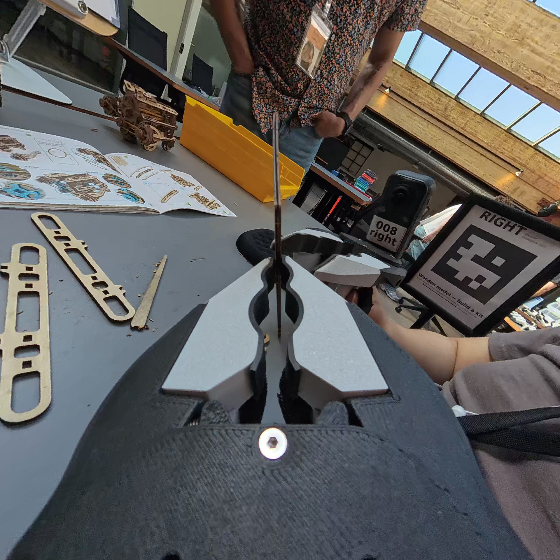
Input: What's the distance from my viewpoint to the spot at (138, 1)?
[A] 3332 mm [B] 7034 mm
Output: [A] 3332 mm
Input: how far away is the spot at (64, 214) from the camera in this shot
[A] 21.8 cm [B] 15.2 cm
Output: [A] 21.8 cm
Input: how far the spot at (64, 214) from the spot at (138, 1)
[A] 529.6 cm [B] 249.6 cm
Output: [A] 529.6 cm
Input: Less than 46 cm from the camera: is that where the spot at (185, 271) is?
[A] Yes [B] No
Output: [A] Yes
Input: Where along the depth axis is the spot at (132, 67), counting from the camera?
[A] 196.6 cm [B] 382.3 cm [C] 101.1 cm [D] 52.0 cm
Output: [A] 196.6 cm
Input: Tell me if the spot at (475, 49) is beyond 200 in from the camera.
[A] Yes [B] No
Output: [B] No
